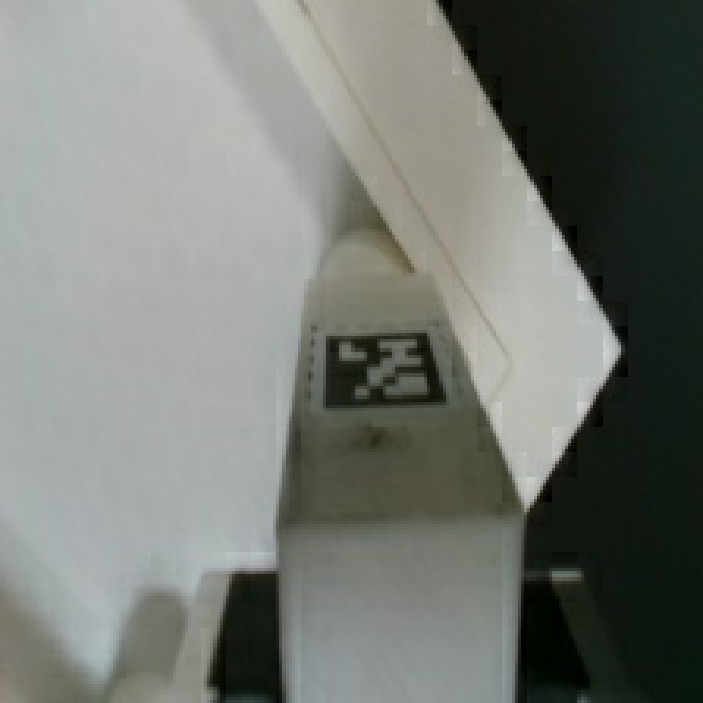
[request] How far do you reckon the panel at x=484, y=208 is from the point at x=575, y=629?
[reply] 2.3 inches
[request] How far do you reckon the point at x=23, y=670 is from the point at x=494, y=268?
[reply] 6.7 inches
[request] How far do you reckon the point at x=105, y=240 is from the point at x=180, y=418?
[reply] 1.4 inches
[request] How far do you reckon the point at x=575, y=208 is from the point at x=92, y=541?
[reply] 6.3 inches
[request] What's the camera's distance to the point at x=105, y=240?
[reply] 5.6 inches
[request] The point at x=23, y=670 vs the panel at x=484, y=208: is the first one nearer the camera? Reply YES or NO.
[reply] NO
